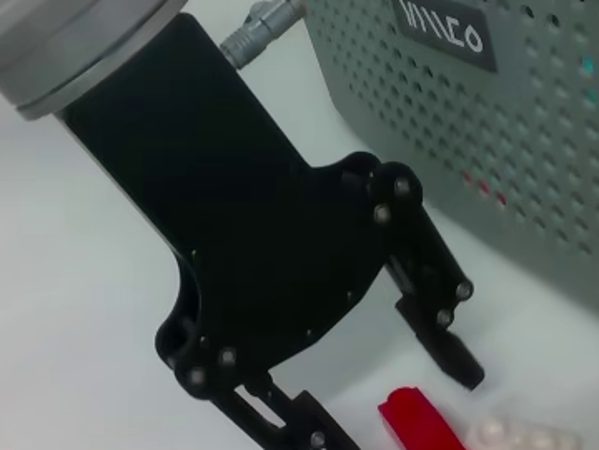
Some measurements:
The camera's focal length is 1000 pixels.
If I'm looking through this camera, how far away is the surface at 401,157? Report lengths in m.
The depth is 0.421 m.
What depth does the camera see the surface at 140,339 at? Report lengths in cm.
Looks like 41.3 cm.
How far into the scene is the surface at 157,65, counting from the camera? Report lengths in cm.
Close to 23.3 cm.
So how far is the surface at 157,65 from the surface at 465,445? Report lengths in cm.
Roughly 15.8 cm in a straight line.
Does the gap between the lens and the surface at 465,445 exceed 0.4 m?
No
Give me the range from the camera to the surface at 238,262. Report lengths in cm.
About 26.1 cm from the camera.
